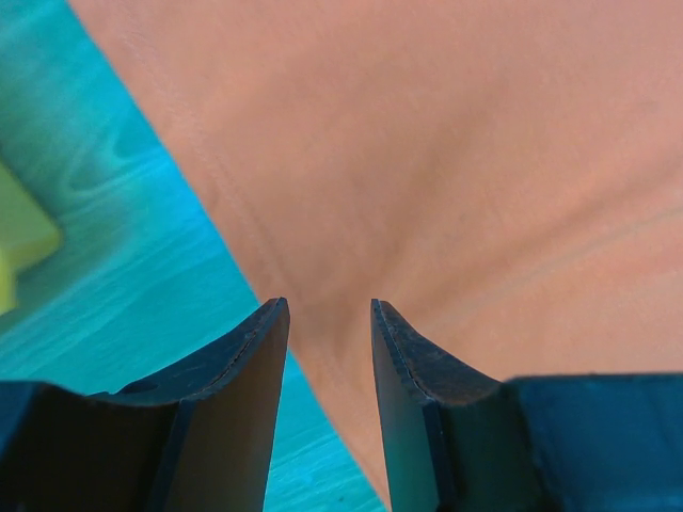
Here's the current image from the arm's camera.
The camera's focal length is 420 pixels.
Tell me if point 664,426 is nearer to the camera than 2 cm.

no

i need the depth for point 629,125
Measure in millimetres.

approximately 167 mm

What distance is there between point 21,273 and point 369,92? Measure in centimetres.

approximately 18.2 cm

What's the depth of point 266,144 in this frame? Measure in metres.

approximately 0.175 m

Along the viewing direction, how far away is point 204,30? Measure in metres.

approximately 0.162 m

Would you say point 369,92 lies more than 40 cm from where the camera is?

no

